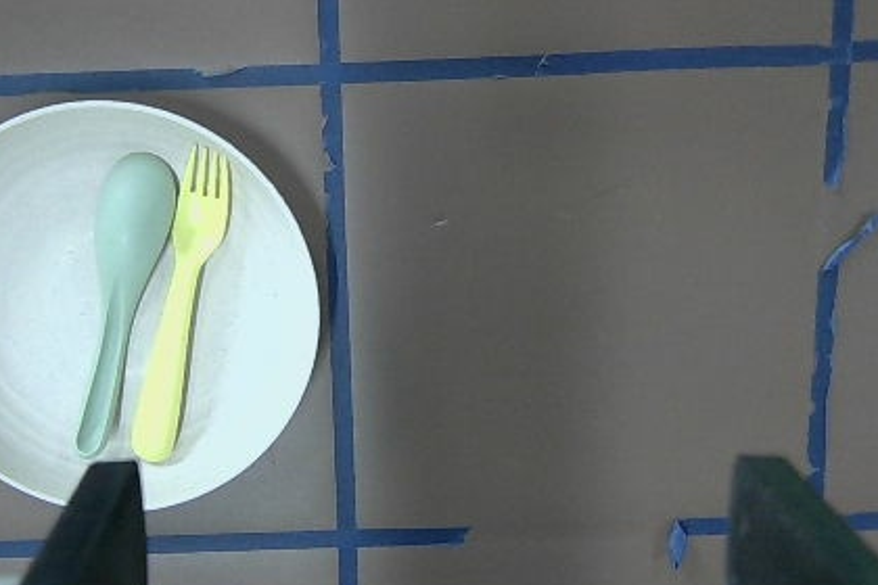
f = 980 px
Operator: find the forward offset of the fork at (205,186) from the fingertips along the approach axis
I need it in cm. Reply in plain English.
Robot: Approx. 30.6 cm.
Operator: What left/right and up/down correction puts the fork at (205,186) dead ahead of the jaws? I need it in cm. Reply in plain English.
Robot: Correction is 9.3 cm left and 0.3 cm up.
